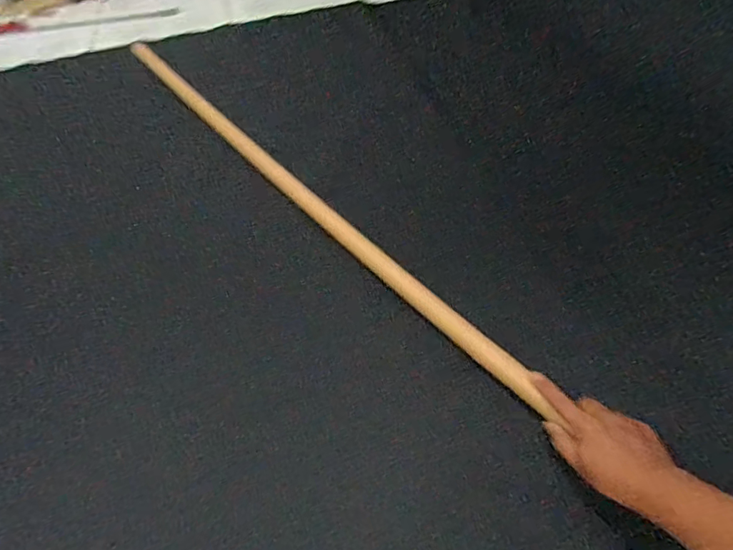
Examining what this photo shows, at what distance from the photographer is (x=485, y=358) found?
603 mm

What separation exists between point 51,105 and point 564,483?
1226 mm

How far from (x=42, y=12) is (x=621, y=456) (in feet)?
6.044

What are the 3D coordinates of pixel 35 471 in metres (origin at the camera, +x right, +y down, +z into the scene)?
(-0.421, 0.250, 0.586)

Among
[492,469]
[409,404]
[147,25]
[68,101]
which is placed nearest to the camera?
[492,469]

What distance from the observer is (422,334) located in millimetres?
683

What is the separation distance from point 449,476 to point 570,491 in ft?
0.464

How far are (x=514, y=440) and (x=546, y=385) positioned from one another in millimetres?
85

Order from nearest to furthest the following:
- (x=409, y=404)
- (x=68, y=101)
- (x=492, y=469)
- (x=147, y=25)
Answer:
(x=492, y=469) < (x=409, y=404) < (x=68, y=101) < (x=147, y=25)

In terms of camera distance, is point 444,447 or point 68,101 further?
point 68,101

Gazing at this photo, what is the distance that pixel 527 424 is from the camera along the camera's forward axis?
58.1 cm

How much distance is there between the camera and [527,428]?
0.579 meters

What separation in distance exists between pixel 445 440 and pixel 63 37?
1519 millimetres

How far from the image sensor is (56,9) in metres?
1.419

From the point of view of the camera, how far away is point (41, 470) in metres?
0.590

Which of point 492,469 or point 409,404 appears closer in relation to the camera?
point 492,469

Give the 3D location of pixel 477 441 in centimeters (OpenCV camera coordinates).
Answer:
(14.4, 21.6, 59.6)

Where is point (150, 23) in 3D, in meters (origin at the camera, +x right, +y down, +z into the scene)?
(-0.668, -0.776, 1.425)

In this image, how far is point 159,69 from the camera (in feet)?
3.600

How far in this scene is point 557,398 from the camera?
0.544 meters

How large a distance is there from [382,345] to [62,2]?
1.554m

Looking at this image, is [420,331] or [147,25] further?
[147,25]

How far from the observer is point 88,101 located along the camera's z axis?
1057 millimetres
